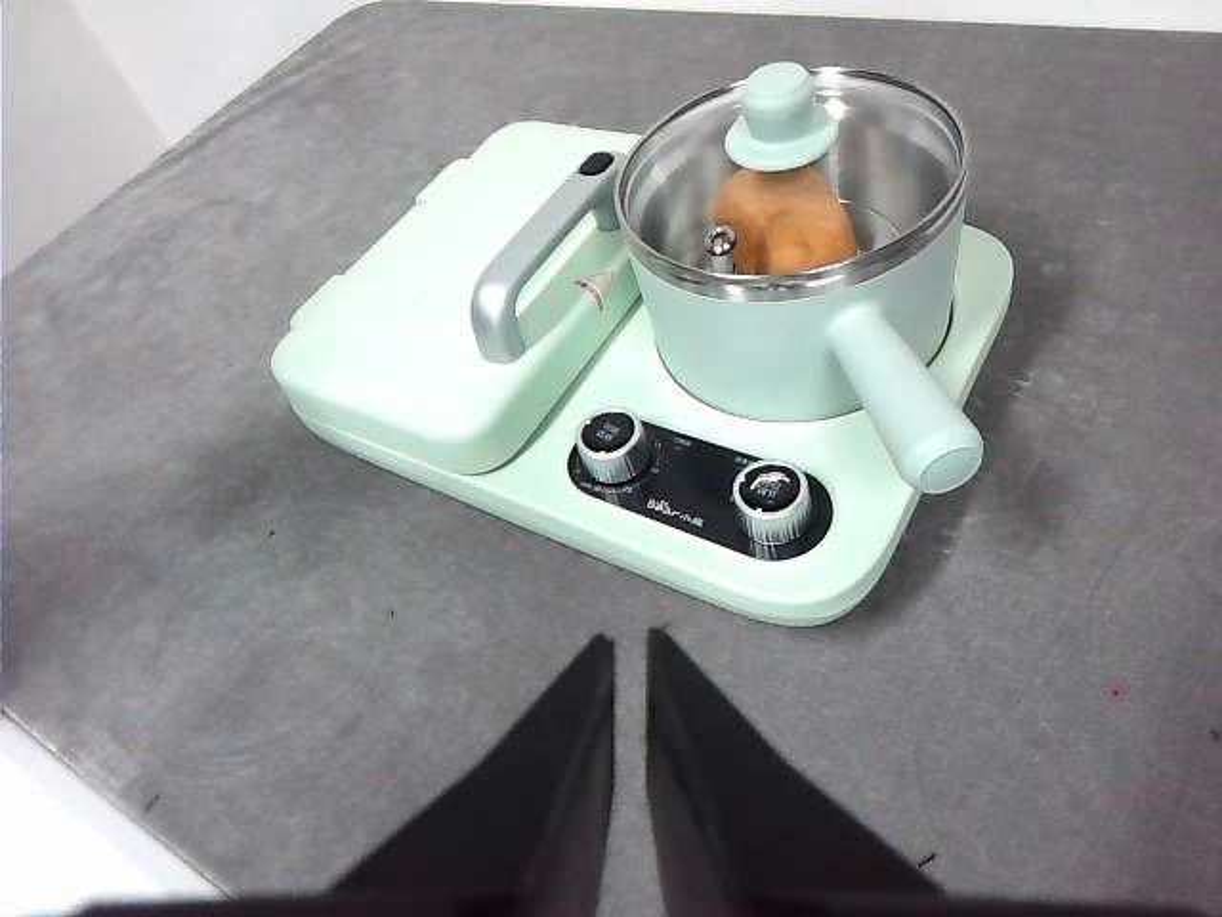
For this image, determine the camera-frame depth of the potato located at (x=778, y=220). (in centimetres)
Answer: 38.5cm
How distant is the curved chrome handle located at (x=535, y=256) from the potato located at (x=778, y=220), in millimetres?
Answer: 120mm
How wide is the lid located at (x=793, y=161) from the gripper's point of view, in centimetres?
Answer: 4.5cm
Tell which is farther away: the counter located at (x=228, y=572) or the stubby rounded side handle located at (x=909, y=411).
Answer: The counter
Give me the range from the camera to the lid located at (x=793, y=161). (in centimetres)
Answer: 37.8cm
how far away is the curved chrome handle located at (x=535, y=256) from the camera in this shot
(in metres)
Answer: 0.426m
